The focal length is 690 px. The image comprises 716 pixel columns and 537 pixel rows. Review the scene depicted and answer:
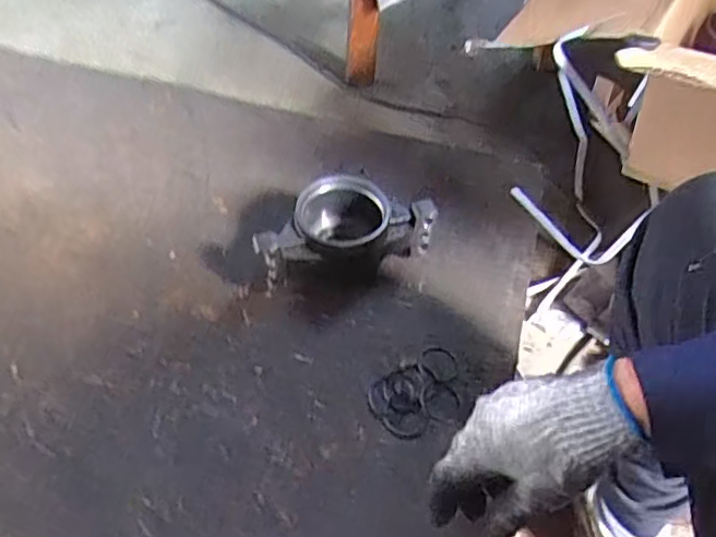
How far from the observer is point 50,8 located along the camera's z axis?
1.475 m

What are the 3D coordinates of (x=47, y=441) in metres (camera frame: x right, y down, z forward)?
(-0.335, 0.186, 0.739)

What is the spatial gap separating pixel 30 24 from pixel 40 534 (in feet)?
3.669

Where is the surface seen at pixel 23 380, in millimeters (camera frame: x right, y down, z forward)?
(-383, 128, 785)

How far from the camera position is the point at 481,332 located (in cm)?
87.4

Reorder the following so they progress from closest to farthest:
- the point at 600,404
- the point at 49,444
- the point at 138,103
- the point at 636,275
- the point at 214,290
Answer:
the point at 600,404, the point at 636,275, the point at 49,444, the point at 214,290, the point at 138,103

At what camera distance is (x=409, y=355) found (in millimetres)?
841

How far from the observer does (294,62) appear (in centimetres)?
147.2

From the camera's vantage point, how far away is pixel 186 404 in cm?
77.7

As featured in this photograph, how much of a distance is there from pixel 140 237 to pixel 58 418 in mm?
279

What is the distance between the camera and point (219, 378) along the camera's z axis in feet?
2.634

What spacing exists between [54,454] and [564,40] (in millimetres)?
770

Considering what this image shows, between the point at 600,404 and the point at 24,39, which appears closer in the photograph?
the point at 600,404

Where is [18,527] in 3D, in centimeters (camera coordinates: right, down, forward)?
(-33.8, 25.7, 68.1)

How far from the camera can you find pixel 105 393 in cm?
78.1

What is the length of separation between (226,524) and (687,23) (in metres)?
0.833

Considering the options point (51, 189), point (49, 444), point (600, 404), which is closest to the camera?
point (600, 404)

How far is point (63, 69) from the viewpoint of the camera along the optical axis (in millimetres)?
1146

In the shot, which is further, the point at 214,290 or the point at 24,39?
the point at 24,39

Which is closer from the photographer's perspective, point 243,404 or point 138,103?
point 243,404

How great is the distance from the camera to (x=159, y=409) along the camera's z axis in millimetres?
769

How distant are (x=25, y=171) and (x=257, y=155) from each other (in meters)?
0.339

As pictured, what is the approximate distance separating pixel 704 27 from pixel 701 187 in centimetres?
64.9
